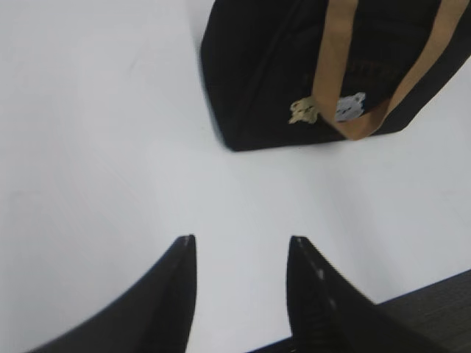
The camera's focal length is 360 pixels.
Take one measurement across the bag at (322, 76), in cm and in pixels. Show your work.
True span ≈ 23.1 cm
Endpoints: (202, 76), (452, 76)
Span in pixels = 452 - 202 = 250 px
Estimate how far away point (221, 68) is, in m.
0.327
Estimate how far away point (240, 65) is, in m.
0.292
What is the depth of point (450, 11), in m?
0.243
